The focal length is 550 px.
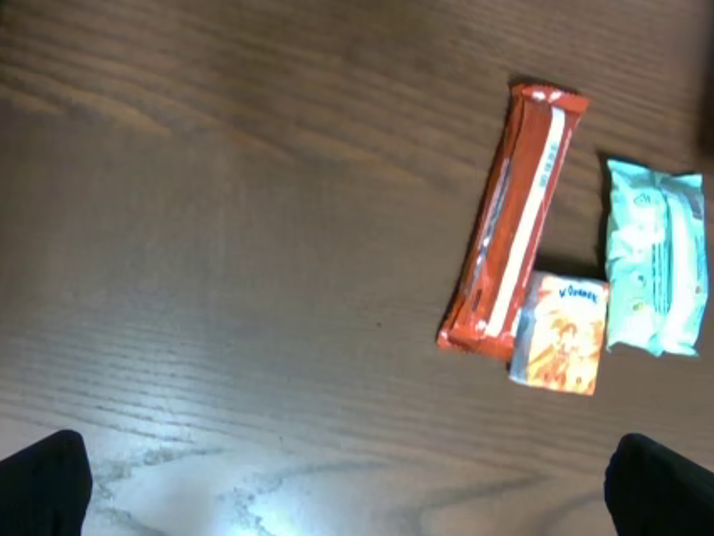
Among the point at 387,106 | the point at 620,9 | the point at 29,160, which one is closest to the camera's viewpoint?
the point at 29,160

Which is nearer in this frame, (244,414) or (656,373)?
(244,414)

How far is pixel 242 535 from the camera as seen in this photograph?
1.114ft

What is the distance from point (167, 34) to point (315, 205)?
13.2 centimetres

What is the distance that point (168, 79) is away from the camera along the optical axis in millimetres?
318

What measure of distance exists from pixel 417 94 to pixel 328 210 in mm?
94

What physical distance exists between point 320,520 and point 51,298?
21.5cm

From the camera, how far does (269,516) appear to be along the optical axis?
0.343 m

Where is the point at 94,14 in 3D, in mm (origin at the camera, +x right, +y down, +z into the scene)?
(-150, -145, 307)

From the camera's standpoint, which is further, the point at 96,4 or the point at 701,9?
the point at 701,9

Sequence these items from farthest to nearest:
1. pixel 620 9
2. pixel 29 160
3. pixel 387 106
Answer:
pixel 620 9 → pixel 387 106 → pixel 29 160

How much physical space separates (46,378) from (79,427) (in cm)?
3.5

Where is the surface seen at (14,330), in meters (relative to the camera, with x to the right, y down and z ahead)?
(-0.196, 0.036, 0.306)

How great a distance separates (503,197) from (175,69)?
215 millimetres

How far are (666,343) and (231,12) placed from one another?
1.132ft

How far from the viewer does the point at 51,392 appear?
0.311 meters

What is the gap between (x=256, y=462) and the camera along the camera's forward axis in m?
0.339

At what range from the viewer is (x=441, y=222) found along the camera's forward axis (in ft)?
1.174

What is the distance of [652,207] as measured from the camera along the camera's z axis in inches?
13.63

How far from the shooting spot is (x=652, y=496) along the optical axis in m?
0.084

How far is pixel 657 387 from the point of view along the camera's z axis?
1.310 ft

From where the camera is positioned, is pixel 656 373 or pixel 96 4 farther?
pixel 656 373

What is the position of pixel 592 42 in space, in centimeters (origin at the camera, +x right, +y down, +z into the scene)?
(16.0, -15.4, 37.5)
